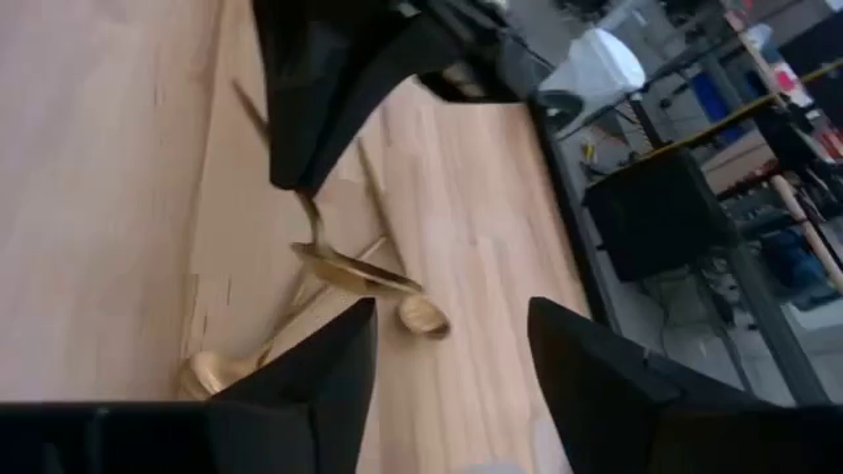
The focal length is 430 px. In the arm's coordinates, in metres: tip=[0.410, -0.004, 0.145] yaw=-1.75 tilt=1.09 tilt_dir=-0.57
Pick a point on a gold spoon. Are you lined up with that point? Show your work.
Gold spoon: pixel (426, 321)
Where the gripper would land if lowered straight down: (257, 418)
Offset right in the image ≈ 0.097 m
Offset up in the image ≈ 0.074 m
Image right, in the arm's axes = (cos(yaw), sin(yaw)) = (cos(-1.75), sin(-1.75)) = (-0.178, -0.984)
Image up, in the arm's axes = (-sin(yaw), cos(yaw)) = (0.984, -0.178)
Move = offset right × image right + offset up × image up = 0.097 × (-0.178, -0.984) + 0.074 × (0.984, -0.178) = (0.056, -0.109) m
Target = tip + move = (0.410, -0.004) + (0.056, -0.109) = (0.466, -0.113) m
Length of the move = √(0.056² + (-0.109)²) = 0.123 m
Lined up (within 0.02 m)? 0.123 ≥ 0.02, so no
